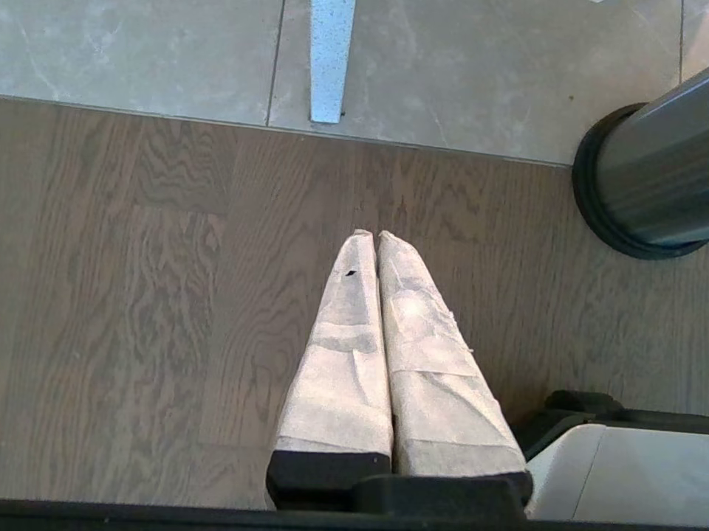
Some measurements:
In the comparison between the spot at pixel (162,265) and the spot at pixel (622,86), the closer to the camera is the spot at pixel (162,265).
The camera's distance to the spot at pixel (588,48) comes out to 760 mm.
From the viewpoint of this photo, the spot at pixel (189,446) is 627 mm away.
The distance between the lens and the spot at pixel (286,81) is 707 mm.
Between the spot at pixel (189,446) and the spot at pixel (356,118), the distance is 517 mm.
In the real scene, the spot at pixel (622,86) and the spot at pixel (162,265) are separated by 735 mm, point to point.
